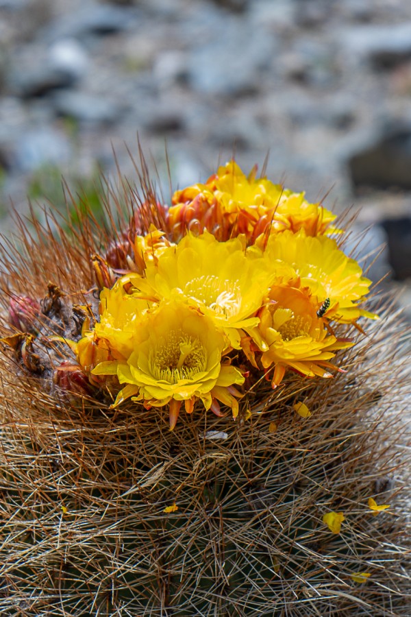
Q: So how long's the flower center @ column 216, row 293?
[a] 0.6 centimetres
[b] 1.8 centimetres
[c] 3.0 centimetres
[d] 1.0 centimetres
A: c
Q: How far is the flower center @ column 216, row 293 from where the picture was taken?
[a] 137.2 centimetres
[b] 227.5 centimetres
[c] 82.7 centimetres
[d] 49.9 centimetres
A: d
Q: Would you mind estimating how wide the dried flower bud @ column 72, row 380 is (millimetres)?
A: 14 millimetres.
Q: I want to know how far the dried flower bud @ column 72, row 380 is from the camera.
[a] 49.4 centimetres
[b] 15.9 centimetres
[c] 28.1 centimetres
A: a
